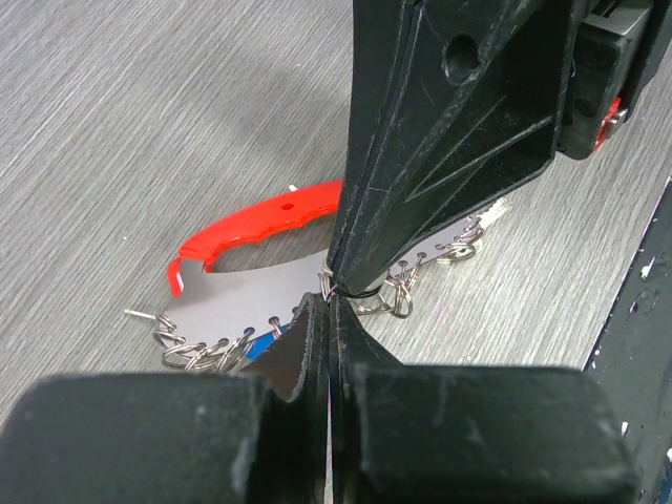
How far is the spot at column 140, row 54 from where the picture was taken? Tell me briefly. 9.8 inches or so.
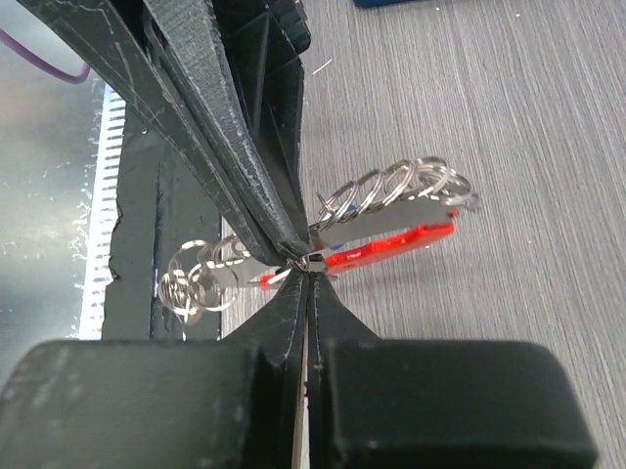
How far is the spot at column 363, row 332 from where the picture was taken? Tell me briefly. 3.4 inches or so.
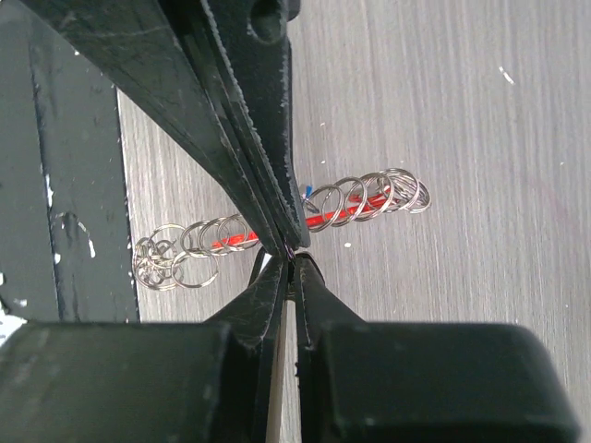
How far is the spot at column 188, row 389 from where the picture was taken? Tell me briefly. 1.2 inches or so.
